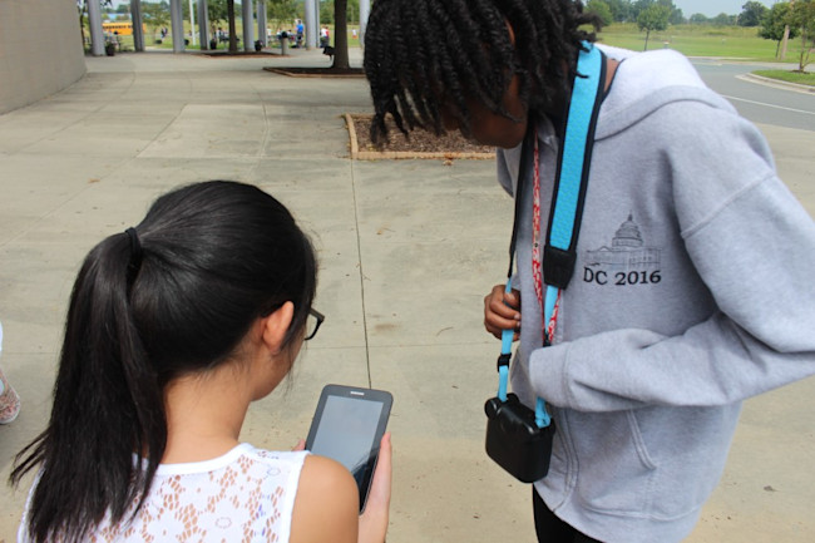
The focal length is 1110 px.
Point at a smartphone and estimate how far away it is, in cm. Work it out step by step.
Location: (351, 430)
Endpoints: (347, 386), (360, 512)
Size in pixels = √((360 − 347)² + (512 − 386)²) = 127 px
True size ≈ 19.1 cm
Distance = focal length × true size / size in pixels = 1110 × 19.1 / 127 = 166.9 cm
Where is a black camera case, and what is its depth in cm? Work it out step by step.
Location: (518, 439)
Endpoints: (494, 398), (541, 478)
Size in pixels = √((541 − 494)² + (478 − 398)²) = 93 px
True size ≈ 12.7 cm
Distance = focal length × true size / size in pixels = 1110 × 12.7 / 93 = 151.6 cm
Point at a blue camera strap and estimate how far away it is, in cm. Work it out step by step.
Location: (562, 201)
Endpoints: (539, 427), (592, 47)
Size in pixels = √((592 − 539)² + (427 − 47)²) = 384 px
True size ≈ 47.9 cm
Distance = focal length × true size / size in pixels = 1110 × 47.9 / 384 = 138.5 cm
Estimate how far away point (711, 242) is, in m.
1.286
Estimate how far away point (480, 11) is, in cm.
130.4
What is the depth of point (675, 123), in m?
1.306
